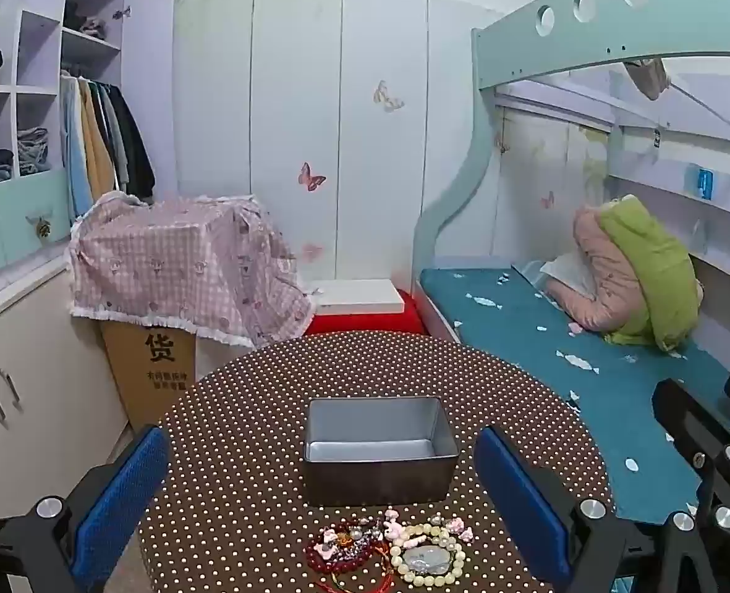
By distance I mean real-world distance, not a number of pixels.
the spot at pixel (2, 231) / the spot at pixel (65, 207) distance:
30.4 cm.
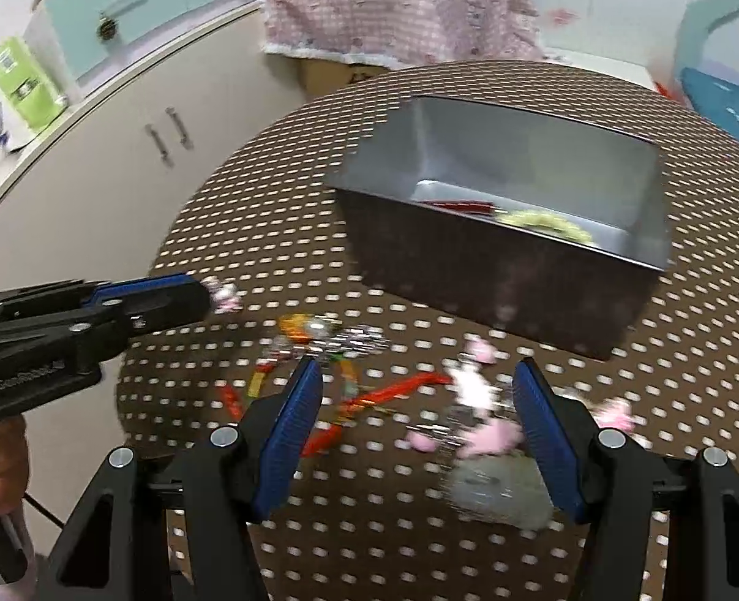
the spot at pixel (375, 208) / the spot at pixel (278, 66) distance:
107.3 cm.
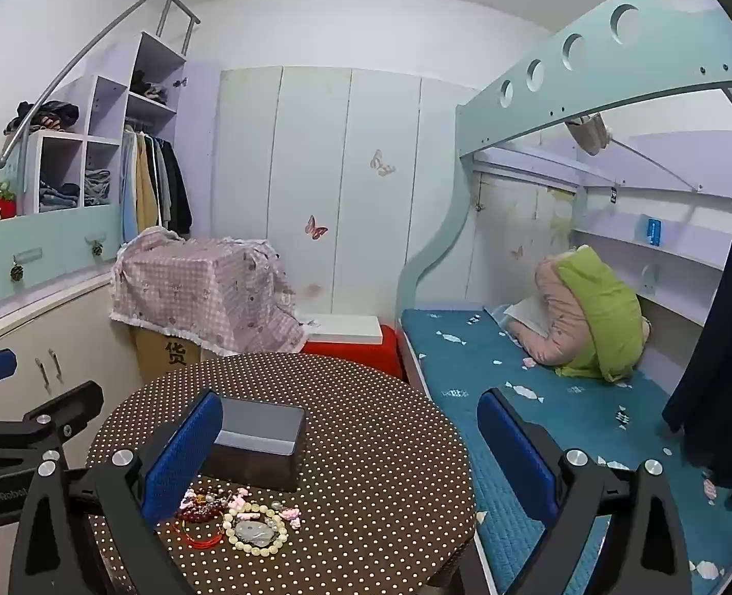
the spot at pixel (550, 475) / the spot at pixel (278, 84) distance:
194.4 cm.
